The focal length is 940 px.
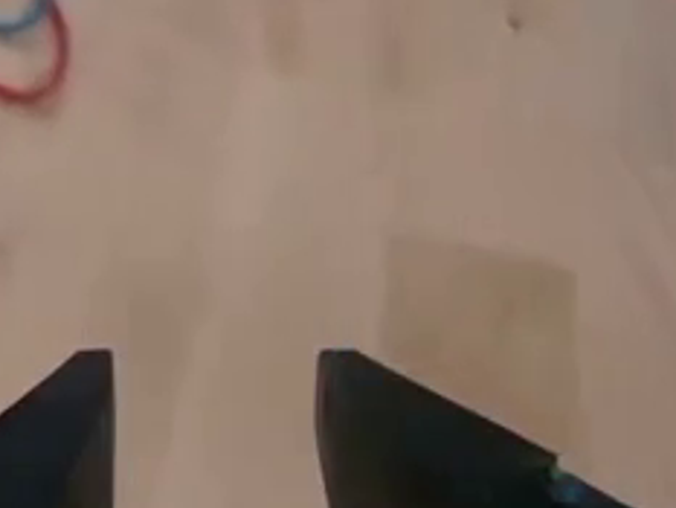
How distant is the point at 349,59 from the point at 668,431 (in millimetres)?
133

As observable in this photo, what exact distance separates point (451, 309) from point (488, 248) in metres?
0.024

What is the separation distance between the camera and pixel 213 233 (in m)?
0.244

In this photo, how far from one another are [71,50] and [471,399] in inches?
5.80

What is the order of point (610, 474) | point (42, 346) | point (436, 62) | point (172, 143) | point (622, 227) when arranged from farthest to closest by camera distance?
point (436, 62), point (622, 227), point (172, 143), point (610, 474), point (42, 346)

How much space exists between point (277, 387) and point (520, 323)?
0.219 feet

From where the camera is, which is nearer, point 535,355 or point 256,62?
point 535,355

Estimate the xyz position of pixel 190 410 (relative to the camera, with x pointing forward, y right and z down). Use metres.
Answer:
(0.215, -0.034, 0.036)

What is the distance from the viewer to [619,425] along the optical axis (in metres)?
0.242

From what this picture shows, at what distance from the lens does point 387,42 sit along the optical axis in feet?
0.981

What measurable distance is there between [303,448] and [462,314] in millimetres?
58

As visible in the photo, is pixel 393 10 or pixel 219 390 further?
pixel 393 10

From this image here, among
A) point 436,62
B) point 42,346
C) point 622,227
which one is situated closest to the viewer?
point 42,346

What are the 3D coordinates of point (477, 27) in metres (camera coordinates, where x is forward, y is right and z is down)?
(0.311, 0.042, -0.071)

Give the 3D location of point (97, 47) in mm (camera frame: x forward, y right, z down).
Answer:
(271, -71, -61)

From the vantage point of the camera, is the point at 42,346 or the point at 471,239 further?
the point at 471,239

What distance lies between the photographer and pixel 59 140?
0.248 metres

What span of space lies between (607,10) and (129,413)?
0.695 feet

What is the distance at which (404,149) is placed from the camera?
0.276 m

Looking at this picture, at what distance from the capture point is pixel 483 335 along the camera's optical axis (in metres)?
0.247

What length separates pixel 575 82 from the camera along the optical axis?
1.007 feet

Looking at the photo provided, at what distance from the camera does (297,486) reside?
0.212 metres

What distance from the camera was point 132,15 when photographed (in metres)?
0.281
